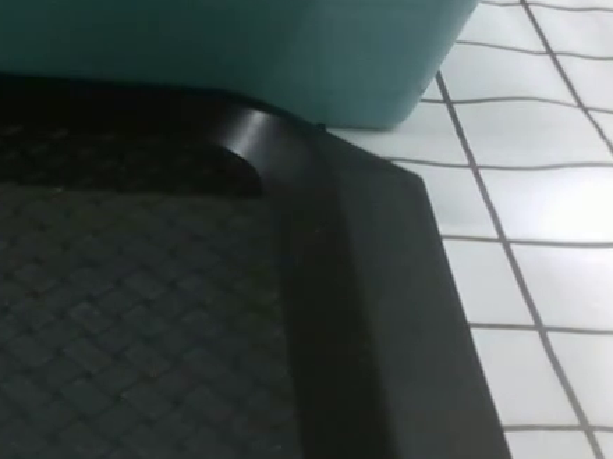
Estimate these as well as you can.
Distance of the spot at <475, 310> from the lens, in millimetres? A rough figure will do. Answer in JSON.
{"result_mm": 369}

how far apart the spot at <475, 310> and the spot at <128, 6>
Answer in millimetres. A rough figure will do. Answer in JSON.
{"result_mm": 139}

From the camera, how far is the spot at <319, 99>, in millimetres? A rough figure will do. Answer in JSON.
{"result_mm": 425}

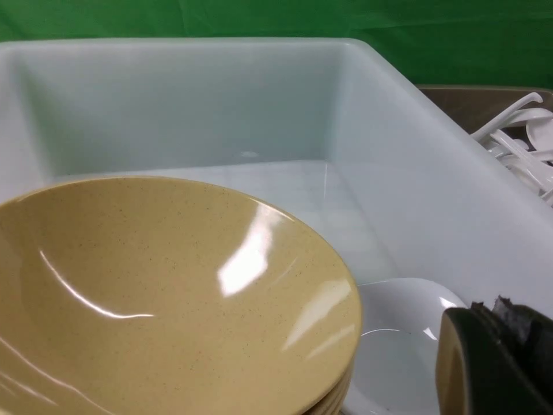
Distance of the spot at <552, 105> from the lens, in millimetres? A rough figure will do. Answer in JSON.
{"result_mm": 669}

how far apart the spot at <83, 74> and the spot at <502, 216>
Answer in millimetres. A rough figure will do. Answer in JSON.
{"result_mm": 435}

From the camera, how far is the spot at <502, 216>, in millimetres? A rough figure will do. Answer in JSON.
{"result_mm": 352}

